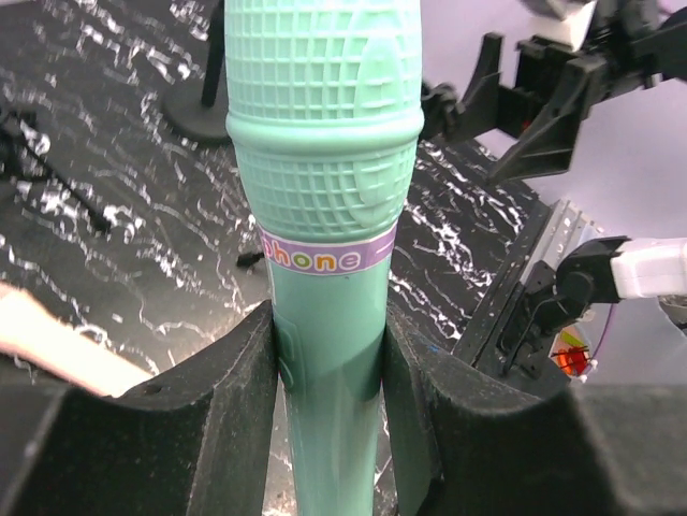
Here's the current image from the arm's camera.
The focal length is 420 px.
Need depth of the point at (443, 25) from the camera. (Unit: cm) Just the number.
71.0
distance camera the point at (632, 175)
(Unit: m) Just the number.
0.699
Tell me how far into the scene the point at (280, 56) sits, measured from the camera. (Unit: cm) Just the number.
7.5
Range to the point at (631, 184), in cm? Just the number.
70.7
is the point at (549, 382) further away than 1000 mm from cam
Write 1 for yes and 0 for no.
0
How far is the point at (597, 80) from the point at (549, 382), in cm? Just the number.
38.2
